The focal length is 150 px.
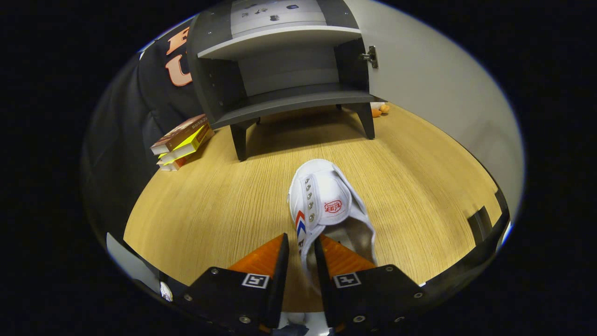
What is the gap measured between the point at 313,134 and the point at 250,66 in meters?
0.349

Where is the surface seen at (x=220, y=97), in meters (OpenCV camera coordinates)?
(-0.196, -0.209, 0.283)

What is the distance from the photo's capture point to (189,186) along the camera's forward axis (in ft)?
1.034

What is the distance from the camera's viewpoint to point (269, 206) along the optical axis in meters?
0.242

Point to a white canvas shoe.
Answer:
(324, 200)

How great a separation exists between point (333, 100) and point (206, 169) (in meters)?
0.371

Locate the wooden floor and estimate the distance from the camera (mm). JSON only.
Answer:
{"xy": [210, 210], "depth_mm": 250}

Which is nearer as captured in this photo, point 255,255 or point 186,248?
point 255,255

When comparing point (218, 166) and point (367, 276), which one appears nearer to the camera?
point (367, 276)

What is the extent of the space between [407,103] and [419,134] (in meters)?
0.274

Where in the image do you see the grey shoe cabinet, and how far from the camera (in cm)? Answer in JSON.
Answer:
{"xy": [284, 98], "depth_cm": 31.3}

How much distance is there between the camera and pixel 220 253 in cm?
18.1

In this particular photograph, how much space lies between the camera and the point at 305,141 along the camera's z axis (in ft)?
1.242

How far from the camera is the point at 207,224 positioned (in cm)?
22.5

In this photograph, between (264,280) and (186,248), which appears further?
(186,248)

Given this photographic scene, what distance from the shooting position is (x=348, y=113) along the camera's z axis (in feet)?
1.618

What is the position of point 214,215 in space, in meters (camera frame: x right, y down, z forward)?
(-0.163, 0.088, 0.240)

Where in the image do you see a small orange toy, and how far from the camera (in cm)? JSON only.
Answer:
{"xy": [378, 112], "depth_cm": 44.7}

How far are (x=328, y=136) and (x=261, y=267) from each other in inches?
14.34

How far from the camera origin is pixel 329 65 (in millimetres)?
379

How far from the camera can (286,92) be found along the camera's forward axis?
1.219 feet
